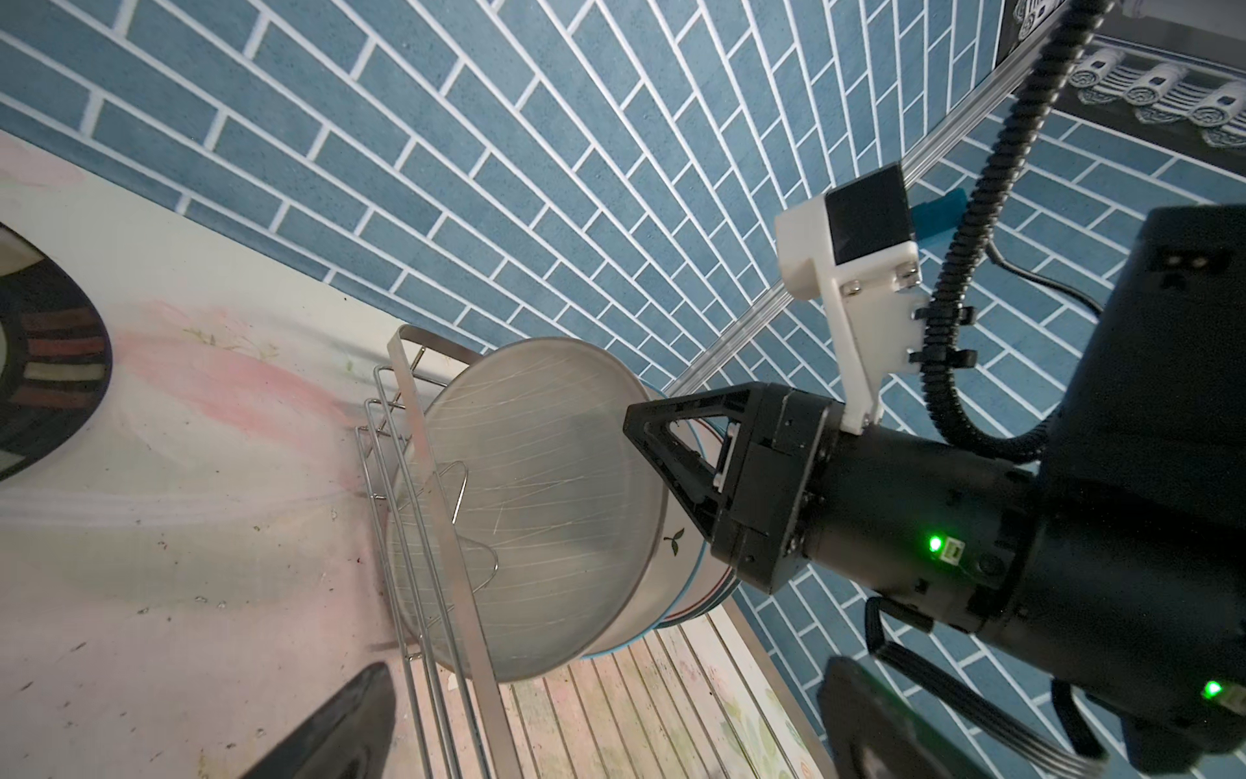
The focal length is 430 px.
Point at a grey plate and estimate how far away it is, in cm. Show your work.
Position in the image: (564, 496)
Edge pixels: (517, 342), (598, 635)
Size in the image = √((598 − 517)² + (635 − 342)²) = 304 px
Actual size ≈ 19.0 cm
Depth = focal length × actual size / size in the image = 430 × 19.0 / 304 = 26.9 cm
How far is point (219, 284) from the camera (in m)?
0.365
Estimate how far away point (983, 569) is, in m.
0.129
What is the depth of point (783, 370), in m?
0.837
